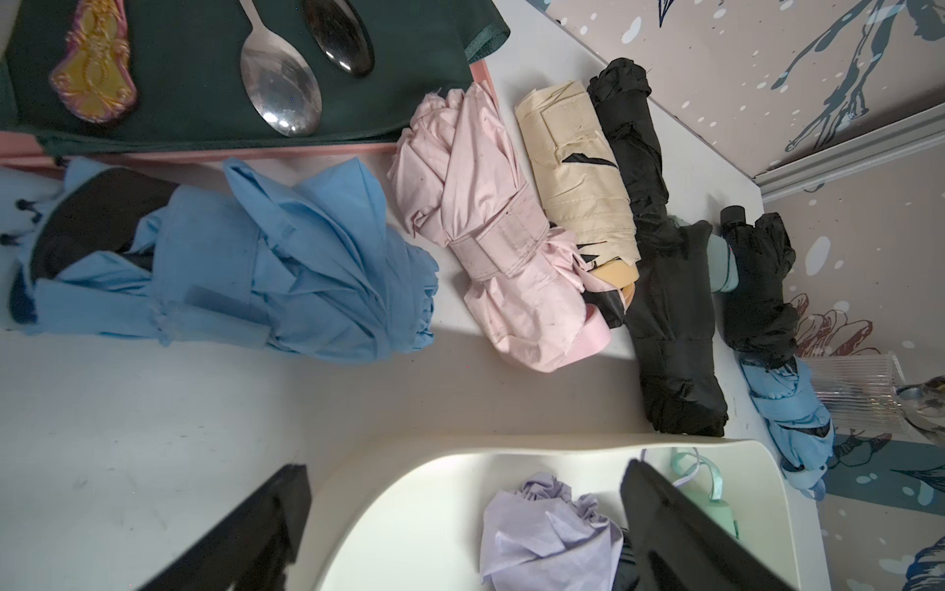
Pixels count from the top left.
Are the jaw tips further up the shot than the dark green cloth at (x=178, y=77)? No
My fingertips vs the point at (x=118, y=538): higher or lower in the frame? Higher
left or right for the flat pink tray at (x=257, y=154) Left
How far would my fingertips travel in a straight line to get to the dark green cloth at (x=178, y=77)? ~21.4 cm
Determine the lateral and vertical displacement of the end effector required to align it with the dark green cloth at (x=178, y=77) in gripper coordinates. Left 14.1 cm, up 10.1 cm
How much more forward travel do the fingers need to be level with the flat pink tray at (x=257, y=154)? ~12.0 cm
